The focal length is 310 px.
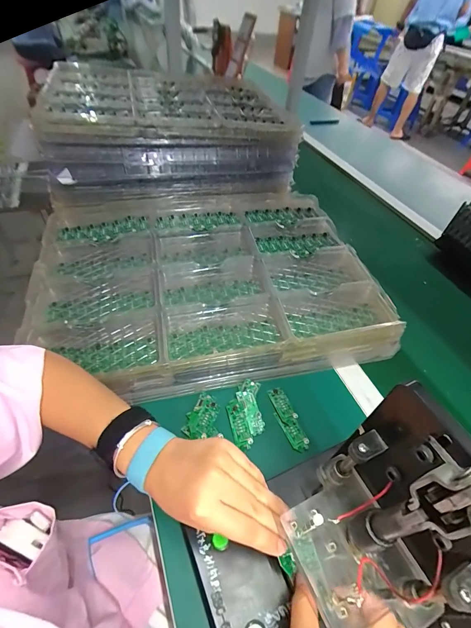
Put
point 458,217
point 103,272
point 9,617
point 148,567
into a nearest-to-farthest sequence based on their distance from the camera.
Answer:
1. point 9,617
2. point 148,567
3. point 103,272
4. point 458,217

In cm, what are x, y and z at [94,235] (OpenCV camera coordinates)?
(-26.2, -14.6, 58.6)

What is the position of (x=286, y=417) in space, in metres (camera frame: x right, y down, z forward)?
(0.069, 0.139, 0.422)

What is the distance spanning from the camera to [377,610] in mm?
221

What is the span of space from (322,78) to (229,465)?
258.7cm

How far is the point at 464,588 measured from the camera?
0.176 meters

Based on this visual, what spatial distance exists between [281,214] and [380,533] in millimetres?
576

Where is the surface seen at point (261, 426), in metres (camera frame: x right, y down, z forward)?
(0.035, 0.149, 0.414)

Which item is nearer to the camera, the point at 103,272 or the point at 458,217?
the point at 103,272

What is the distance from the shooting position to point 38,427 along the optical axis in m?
0.316

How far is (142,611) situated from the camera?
15.25 inches

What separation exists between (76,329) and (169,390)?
0.162 m

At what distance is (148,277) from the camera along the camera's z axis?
1.733 feet

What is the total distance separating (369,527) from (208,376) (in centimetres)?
26.4

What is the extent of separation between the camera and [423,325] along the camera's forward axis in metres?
0.845

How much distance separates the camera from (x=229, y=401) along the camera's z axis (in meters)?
0.434

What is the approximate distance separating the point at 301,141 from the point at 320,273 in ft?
1.208

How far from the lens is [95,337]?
0.447m

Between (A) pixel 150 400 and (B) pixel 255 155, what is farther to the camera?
(B) pixel 255 155

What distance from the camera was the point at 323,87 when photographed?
6.868ft

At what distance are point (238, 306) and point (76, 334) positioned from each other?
0.239 metres

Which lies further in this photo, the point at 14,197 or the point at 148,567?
the point at 14,197

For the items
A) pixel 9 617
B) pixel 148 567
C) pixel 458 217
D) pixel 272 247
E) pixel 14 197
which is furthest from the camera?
pixel 14 197
